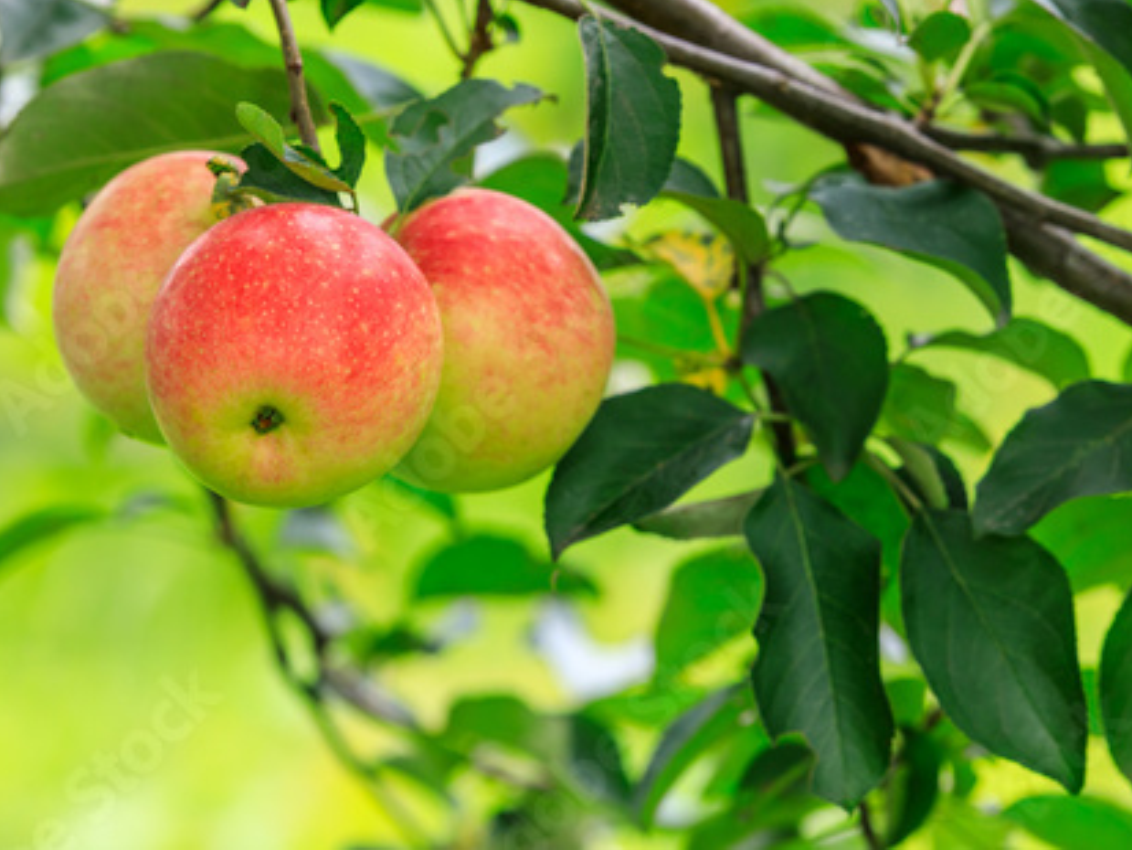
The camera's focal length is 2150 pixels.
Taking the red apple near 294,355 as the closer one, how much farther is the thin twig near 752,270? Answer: That's about 15.6 cm.
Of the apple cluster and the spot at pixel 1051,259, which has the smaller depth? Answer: Closer: the apple cluster
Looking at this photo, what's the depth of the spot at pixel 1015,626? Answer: Its depth is about 57.2 cm.
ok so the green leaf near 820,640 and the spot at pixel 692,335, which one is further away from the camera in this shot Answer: The spot at pixel 692,335 is further.
